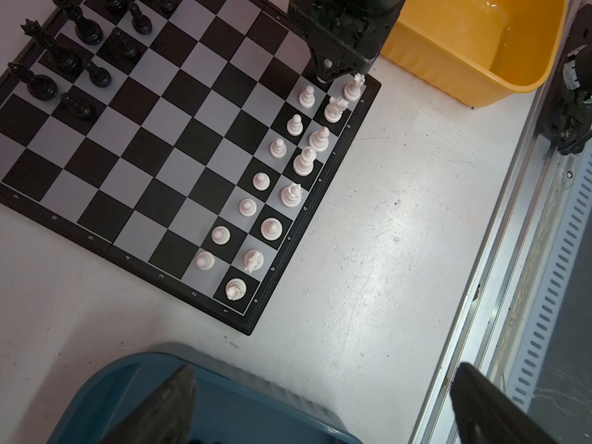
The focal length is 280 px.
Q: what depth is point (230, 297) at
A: 24.9 cm
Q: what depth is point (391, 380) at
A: 29.8 cm
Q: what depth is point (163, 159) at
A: 27.1 cm
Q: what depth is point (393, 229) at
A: 31.1 cm
